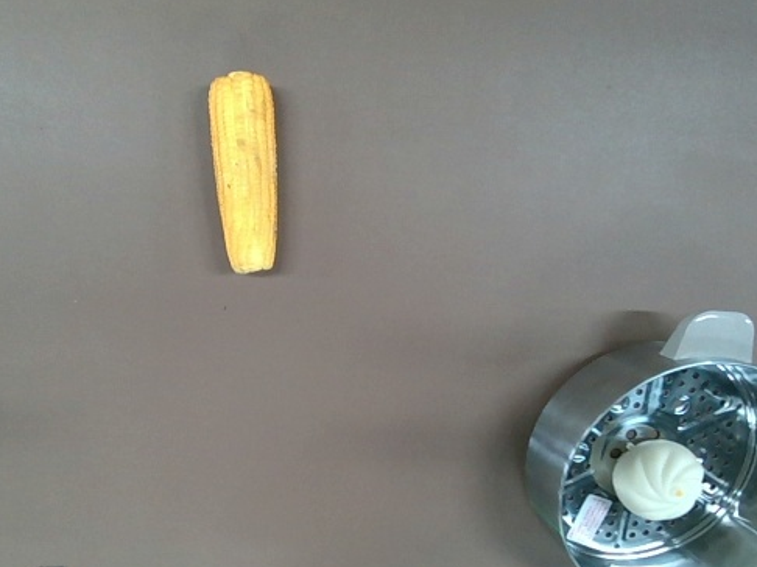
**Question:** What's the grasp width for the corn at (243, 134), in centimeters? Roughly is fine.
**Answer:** Approximately 5 cm.

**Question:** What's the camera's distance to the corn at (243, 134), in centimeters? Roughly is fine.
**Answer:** Approximately 46 cm.

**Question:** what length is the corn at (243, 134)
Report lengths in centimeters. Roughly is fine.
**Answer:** Approximately 15 cm.

